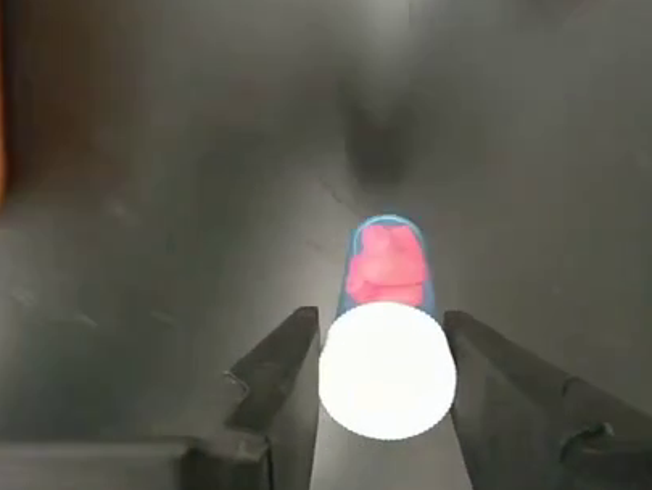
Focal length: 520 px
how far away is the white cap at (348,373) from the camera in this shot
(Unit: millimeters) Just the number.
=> 94
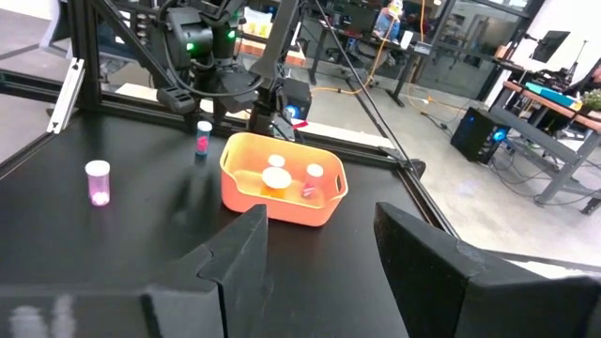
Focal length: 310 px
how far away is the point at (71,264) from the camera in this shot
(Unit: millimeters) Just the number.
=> 340
